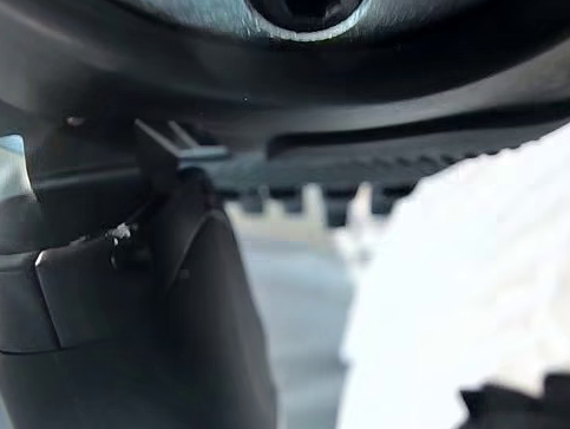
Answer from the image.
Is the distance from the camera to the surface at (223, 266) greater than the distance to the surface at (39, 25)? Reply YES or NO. YES
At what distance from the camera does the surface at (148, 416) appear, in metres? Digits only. 0.059
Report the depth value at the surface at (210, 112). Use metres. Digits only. 0.055
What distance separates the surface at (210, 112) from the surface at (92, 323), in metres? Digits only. 0.037
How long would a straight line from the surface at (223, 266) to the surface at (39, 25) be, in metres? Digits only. 0.045
